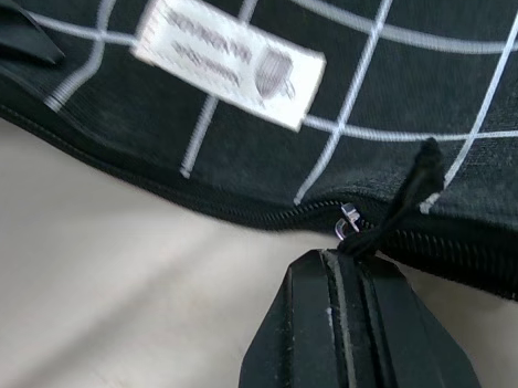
What would a ruler say the small white label is, lengthwise? approx. 5.2 cm
